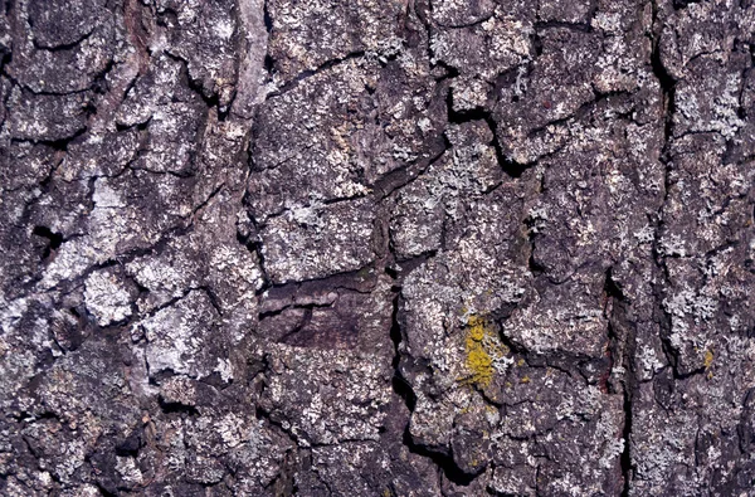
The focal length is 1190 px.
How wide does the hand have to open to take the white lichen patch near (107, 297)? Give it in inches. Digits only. 0.8
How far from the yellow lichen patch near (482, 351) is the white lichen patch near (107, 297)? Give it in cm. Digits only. 15.0
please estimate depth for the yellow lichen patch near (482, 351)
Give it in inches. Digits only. 18.6
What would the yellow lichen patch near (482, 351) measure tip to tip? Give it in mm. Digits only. 27
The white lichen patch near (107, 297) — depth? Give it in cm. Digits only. 47.1
